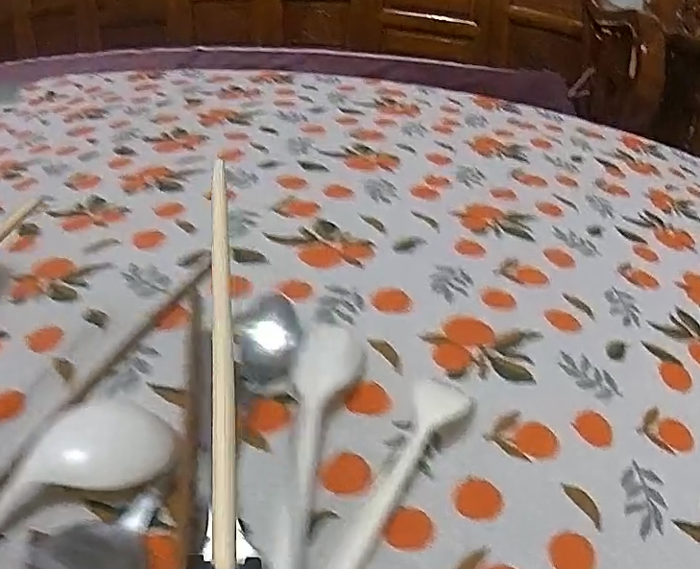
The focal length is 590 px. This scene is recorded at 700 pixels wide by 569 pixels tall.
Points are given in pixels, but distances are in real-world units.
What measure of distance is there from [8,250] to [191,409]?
212 millimetres

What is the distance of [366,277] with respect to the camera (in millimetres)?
338

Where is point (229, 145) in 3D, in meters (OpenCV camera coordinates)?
(-0.097, -0.122, 0.492)

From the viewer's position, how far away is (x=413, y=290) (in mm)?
333

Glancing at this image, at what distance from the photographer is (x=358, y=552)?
19.8 centimetres

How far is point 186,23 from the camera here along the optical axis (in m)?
1.30

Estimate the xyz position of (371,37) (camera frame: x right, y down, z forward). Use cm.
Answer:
(6.9, -54.9, 123.4)

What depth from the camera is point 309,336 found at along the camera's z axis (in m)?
0.28

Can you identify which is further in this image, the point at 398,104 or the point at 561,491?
the point at 398,104

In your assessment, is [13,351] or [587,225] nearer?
[13,351]

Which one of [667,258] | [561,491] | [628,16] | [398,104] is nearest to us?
[561,491]

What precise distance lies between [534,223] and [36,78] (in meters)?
1.23

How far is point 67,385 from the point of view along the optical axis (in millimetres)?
258

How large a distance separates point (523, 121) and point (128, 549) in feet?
1.82

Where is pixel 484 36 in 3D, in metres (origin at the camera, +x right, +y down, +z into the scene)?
(0.304, -0.539, 1.176)

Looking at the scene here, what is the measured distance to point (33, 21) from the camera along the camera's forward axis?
4.505 feet

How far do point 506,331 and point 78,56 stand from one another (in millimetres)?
1411

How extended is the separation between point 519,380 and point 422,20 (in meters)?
1.11

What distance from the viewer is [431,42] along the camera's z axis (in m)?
1.21

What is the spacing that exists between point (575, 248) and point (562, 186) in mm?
98

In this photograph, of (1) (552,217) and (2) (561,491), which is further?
(1) (552,217)

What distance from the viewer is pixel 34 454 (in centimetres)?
20.5

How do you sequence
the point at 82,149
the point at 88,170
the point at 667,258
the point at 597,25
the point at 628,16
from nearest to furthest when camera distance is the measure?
the point at 667,258, the point at 88,170, the point at 82,149, the point at 628,16, the point at 597,25
